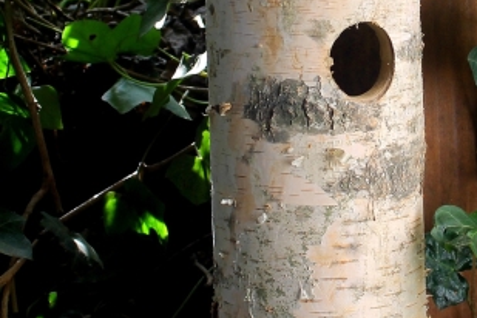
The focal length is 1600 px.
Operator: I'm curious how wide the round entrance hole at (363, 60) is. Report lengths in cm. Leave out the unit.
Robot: 3
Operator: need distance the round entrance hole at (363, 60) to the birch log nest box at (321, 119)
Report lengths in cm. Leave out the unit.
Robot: 9
